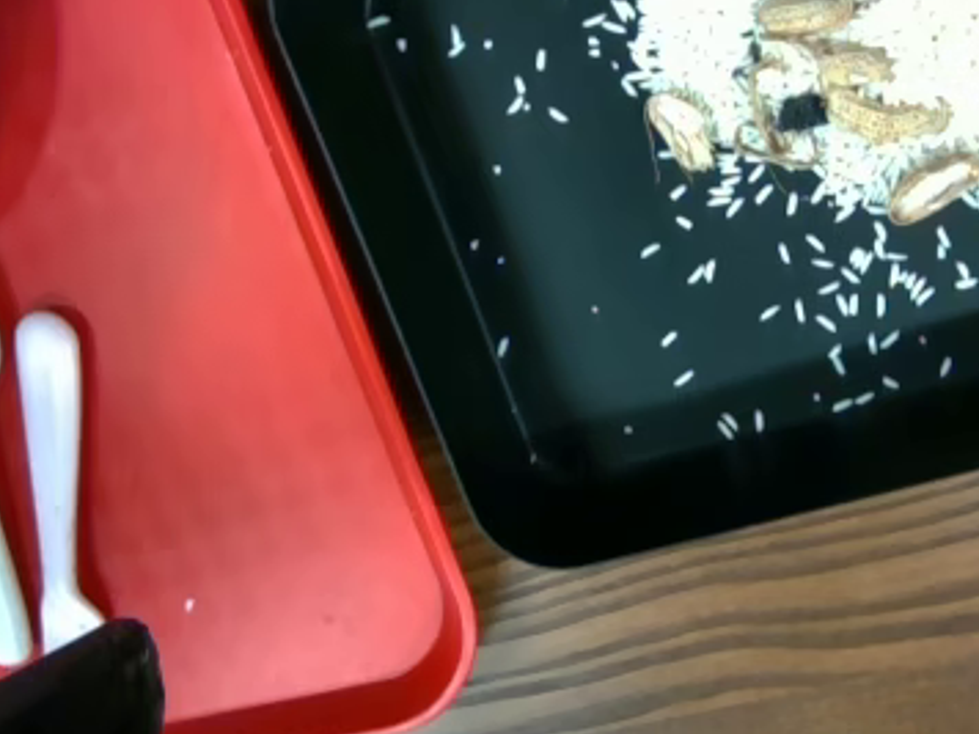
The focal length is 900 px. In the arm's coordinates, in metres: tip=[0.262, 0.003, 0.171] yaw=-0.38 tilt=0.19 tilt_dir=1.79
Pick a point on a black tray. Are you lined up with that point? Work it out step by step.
Black tray: at (603, 476)
Spot straight below the gripper: (644, 297)
Gap right in the picture ≈ -0.011 m
Gap up in the picture ≈ -0.058 m
Picture right, in the arm's axes = (cos(yaw), sin(yaw)) = (cos(-0.38), sin(-0.38)) = (0.929, -0.371)
Picture up, in the arm's axes = (-sin(yaw), cos(yaw)) = (0.371, 0.929)
Move = gap right * picture right + gap up * picture up = -0.011 * (0.929, -0.371) + (-0.058) * (0.371, 0.929) = (-0.032, -0.050) m
New position = tip + move = (0.262, 0.003) + (-0.032, -0.050) = (0.230, -0.047) m
Length of the move = sqrt((-0.032)^2 + (-0.050)^2) = 0.059 m
Lined up (within 0.02 m)? 0.059 >= 0.02, so no
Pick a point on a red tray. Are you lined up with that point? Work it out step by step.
Red tray: at (133, 221)
Spot straight below the gripper: (644, 297)
Gap right in the picture ≈ -0.161 m
Gap up in the picture ≈ 0.020 m
Picture right, in the arm's axes = (cos(yaw), sin(yaw)) = (cos(-0.38), sin(-0.38)) = (0.929, -0.371)
Picture up, in the arm's axes = (-sin(yaw), cos(yaw)) = (0.371, 0.929)
Move = gap right * picture right + gap up * picture up = -0.161 * (0.929, -0.371) + 0.020 * (0.371, 0.929) = (-0.142, 0.078) m
New position = tip + move = (0.262, 0.003) + (-0.142, 0.078) = (0.120, 0.081) m
Length of the move = sqrt((-0.142)^2 + 0.078^2) = 0.162 m
Lined up (within 0.02 m)? 0.162 >= 0.02, so no
